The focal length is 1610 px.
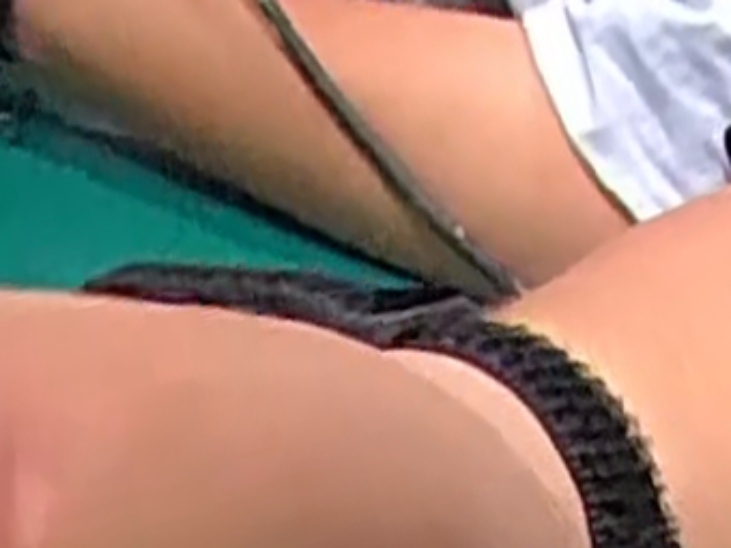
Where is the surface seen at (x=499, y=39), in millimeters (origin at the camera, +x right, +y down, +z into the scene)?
(36, -64, 448)

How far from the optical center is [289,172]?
0.472 meters

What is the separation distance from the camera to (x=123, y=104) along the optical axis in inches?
18.78

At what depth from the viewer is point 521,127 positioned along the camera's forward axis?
44.0 cm

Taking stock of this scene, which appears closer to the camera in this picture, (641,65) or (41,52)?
(641,65)

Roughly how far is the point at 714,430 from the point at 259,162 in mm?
242

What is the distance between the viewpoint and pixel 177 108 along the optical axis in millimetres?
474

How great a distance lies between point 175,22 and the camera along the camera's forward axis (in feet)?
1.527

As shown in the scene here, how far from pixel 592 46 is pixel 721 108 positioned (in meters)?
0.036

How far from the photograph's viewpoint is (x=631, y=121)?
1.327ft

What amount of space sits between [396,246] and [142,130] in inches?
3.32

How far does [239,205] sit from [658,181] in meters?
0.126

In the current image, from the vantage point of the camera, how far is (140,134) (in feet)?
1.570

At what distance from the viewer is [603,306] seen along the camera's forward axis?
295mm

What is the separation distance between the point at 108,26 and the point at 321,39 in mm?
67

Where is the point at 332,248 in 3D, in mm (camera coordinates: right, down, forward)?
(-10, -7, 459)

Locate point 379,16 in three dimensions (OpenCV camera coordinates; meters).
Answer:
(0.004, -0.072, 0.454)

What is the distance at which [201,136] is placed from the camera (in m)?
0.474

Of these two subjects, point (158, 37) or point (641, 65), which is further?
point (158, 37)

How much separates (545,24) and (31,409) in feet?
1.078
